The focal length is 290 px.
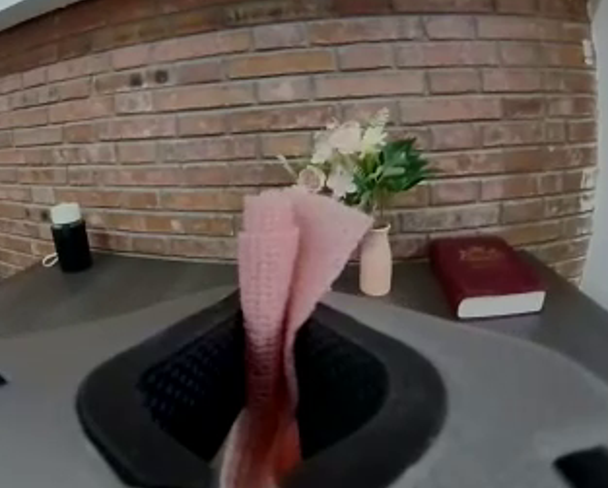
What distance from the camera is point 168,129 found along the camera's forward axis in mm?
579

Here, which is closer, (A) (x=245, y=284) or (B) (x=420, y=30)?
(A) (x=245, y=284)

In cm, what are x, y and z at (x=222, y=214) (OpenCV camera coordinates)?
(-18.5, -6.1, 65.4)

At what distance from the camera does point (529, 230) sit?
2.119 ft

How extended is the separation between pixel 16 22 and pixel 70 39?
0.690 ft

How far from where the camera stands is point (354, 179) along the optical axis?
16.82 inches

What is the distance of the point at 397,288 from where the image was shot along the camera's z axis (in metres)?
0.574

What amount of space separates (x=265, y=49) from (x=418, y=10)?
34.1 centimetres

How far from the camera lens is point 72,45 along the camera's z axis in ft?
1.616

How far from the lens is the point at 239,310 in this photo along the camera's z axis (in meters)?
0.099

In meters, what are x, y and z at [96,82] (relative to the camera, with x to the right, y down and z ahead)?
(-0.520, -0.366, 0.535)

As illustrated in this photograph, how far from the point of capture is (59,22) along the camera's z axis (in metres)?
0.462

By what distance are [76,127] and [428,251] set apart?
92.6 centimetres

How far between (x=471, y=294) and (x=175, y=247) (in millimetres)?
626

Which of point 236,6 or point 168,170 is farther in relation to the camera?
point 168,170

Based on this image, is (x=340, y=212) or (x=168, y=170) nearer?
(x=340, y=212)

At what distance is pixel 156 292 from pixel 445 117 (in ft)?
2.284

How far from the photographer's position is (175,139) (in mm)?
587

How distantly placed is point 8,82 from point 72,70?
12.01 inches

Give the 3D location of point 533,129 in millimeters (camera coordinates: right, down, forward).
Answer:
(531, -216, 551)

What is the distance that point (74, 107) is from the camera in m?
0.563

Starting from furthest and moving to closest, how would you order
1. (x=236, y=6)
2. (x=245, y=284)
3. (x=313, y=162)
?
(x=236, y=6) → (x=313, y=162) → (x=245, y=284)

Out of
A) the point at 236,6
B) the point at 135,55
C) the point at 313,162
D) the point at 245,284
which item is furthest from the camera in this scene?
the point at 135,55
